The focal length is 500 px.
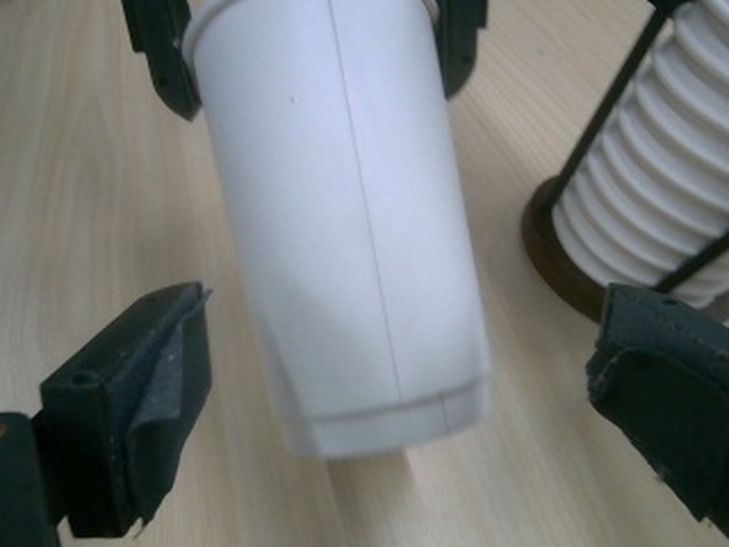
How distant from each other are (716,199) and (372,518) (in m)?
0.164

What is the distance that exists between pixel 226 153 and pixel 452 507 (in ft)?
0.439

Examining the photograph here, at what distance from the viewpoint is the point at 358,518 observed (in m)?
0.159

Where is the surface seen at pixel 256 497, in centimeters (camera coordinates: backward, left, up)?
(-15.7, 3.4, -7.2)

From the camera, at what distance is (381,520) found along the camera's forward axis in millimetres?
160

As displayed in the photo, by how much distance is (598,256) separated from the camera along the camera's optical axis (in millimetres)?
221

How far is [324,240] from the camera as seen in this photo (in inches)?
4.25

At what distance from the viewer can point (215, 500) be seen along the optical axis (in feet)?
0.505

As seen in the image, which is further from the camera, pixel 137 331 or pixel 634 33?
pixel 634 33

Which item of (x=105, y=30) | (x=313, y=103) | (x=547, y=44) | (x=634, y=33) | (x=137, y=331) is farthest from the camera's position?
(x=634, y=33)

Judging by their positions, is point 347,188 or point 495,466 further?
point 495,466

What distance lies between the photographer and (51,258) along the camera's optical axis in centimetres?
19.2

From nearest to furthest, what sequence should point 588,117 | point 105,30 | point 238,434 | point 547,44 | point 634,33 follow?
point 238,434 → point 105,30 → point 588,117 → point 547,44 → point 634,33

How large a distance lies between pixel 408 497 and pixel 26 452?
0.462 feet

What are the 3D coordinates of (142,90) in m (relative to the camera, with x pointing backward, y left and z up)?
(-0.265, 0.120, 0.100)

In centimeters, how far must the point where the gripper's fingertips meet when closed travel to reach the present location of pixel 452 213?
2.6

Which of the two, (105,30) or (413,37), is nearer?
(413,37)

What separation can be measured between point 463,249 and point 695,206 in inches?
4.70

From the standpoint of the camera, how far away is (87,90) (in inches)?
10.09

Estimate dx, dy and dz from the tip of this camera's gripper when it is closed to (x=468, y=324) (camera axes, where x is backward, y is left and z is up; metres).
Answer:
(-0.006, -0.018, -0.006)

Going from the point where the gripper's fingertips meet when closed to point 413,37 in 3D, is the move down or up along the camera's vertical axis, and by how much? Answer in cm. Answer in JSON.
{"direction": "up", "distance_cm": 6.3}

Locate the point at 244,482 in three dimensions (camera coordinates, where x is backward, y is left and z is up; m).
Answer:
(-0.159, 0.039, -0.067)

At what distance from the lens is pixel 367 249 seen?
10.8 centimetres

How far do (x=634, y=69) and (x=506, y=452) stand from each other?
0.508 feet

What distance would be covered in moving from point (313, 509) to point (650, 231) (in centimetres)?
16.6

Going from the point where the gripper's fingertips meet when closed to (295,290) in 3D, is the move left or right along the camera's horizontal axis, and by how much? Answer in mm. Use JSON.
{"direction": "left", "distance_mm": 22}

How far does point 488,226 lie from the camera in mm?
256
